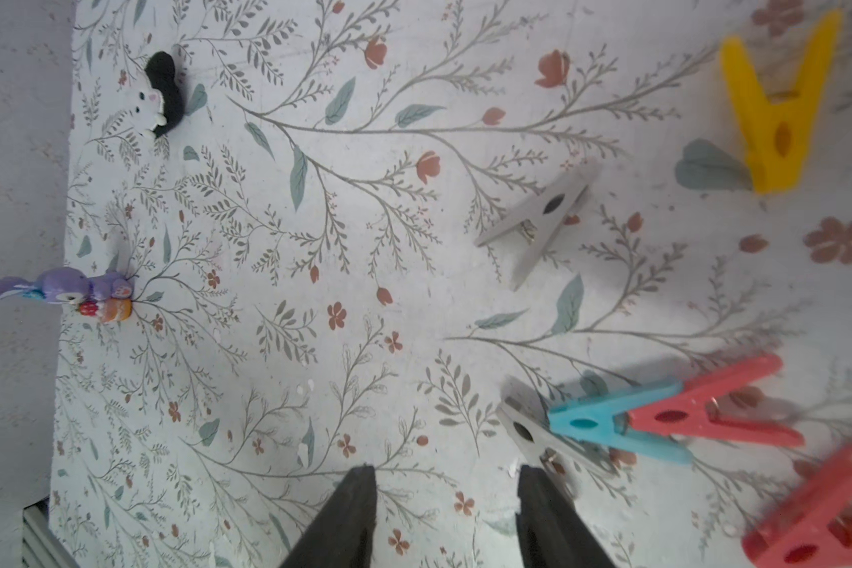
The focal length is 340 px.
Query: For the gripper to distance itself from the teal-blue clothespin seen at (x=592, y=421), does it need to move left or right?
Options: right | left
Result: left
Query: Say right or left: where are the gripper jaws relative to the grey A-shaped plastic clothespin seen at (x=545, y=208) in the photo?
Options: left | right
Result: left
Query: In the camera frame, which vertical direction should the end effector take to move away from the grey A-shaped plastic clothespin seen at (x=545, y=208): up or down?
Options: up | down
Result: down
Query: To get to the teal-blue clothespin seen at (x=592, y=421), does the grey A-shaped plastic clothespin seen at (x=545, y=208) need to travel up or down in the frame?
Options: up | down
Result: down
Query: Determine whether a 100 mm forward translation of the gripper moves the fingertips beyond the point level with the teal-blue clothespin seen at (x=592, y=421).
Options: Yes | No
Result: Yes
